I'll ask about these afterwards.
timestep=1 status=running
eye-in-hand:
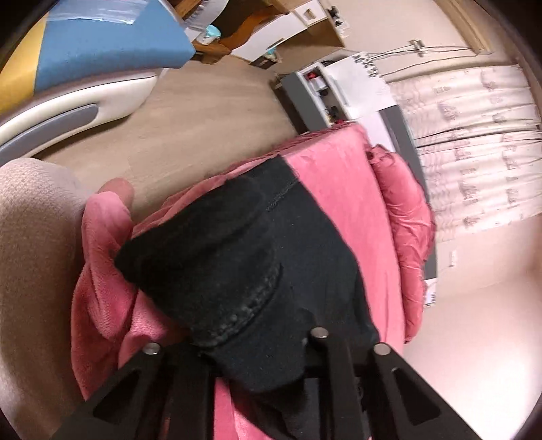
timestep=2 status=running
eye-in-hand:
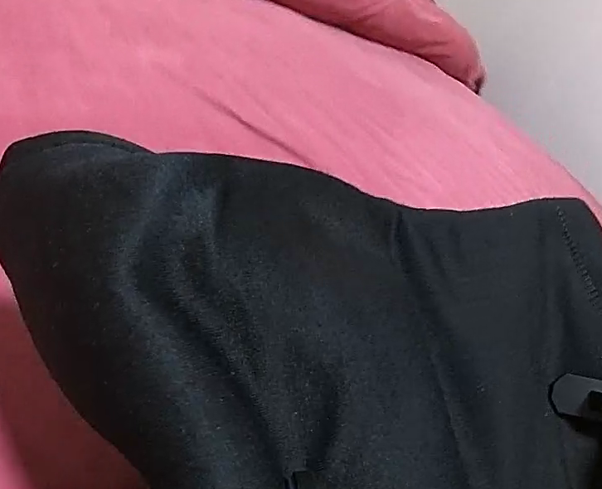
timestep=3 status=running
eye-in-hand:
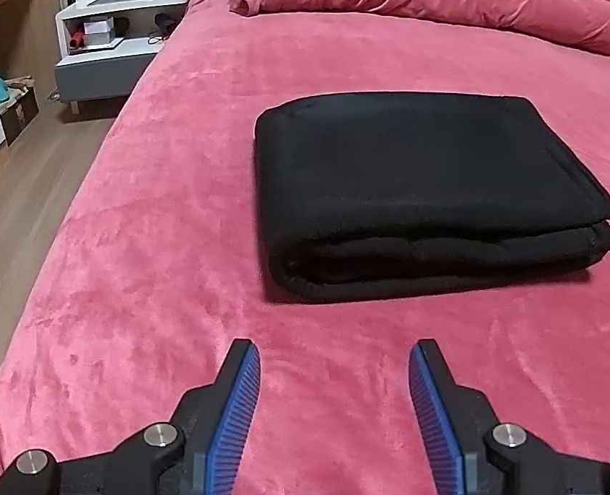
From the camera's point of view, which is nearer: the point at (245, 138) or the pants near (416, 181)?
pants near (416, 181)

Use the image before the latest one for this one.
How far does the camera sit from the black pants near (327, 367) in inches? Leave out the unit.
6.1

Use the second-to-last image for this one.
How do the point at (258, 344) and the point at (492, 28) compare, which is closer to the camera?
point at (258, 344)

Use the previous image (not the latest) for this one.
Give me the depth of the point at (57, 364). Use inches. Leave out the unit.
4.7

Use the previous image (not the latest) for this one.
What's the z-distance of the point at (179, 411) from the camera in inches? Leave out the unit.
4.1

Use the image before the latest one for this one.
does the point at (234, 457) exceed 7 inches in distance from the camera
No.

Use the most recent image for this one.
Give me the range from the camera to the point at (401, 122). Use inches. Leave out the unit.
15.7

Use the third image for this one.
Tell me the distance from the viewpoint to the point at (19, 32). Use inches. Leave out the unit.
63.4

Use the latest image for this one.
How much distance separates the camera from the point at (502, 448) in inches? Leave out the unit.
2.8

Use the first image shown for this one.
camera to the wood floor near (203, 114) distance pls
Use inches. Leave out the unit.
29.8

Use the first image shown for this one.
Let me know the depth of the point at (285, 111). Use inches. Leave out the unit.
55.9

